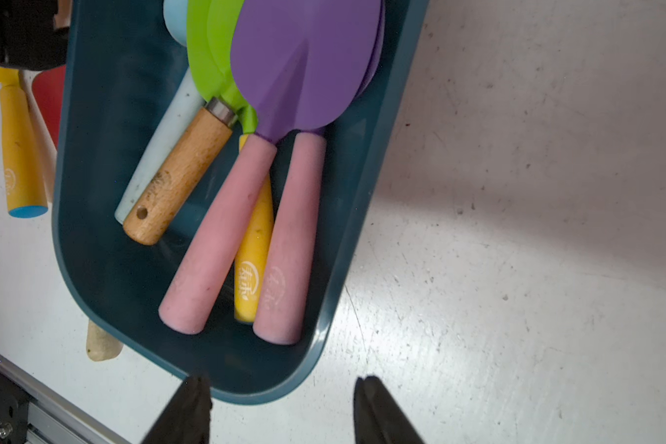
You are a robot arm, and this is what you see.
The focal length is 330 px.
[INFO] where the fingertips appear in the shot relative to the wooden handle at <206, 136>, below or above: below
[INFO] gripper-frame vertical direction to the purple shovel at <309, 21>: up
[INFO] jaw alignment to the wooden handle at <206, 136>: 0.047 m to the left; 0.037 m up
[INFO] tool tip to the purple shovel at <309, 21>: 0.147 m
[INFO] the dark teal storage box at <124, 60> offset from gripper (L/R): 0.098 m to the left
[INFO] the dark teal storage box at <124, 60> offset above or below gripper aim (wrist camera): 0.072 m up
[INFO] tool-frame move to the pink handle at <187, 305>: 0.053 m to the left; 0.029 m down; 0.067 m forward
